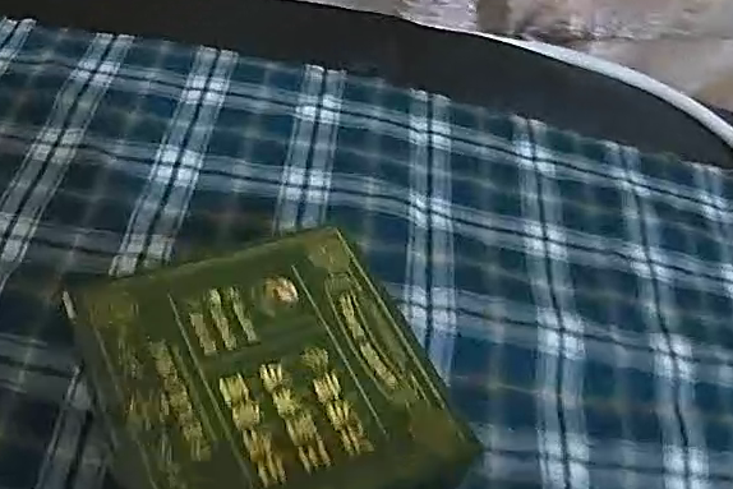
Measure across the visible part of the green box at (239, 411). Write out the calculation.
True size ≈ 6.6 cm
Edges: (106, 454), (423, 352)
Size in pixels = √((423 - 106)² + (454 - 352)²) = 333 px
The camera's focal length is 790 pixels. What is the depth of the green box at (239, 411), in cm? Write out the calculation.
Distance from the camera = focal length · true size / size in pixels = 790 · 6.6 / 333 = 15.7 cm
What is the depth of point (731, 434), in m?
0.20
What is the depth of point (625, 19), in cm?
26.6
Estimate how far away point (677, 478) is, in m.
0.18
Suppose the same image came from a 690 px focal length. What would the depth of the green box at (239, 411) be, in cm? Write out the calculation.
Distance from the camera = focal length · true size / size in pixels = 690 · 6.6 / 333 = 13.7 cm
